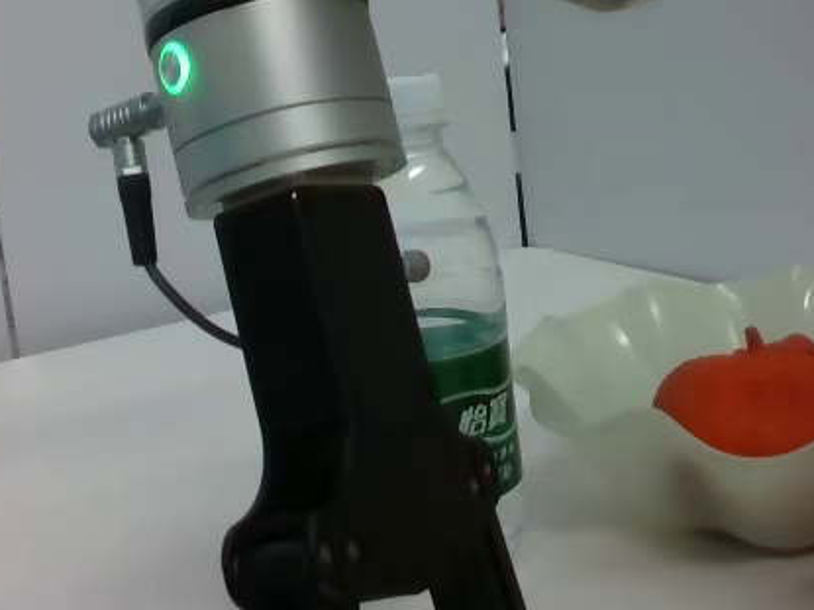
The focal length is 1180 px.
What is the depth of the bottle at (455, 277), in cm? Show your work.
Actual size ≈ 17.5 cm
Edges: (402, 78), (521, 526)
Size in the image = √((521 - 402)² + (526 - 78)²) = 464 px
Distance from the camera = focal length × actual size / size in the image = 1180 × 17.5 / 464 = 44.5 cm
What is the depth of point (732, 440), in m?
0.40
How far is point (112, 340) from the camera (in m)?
0.82
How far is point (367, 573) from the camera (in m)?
0.24
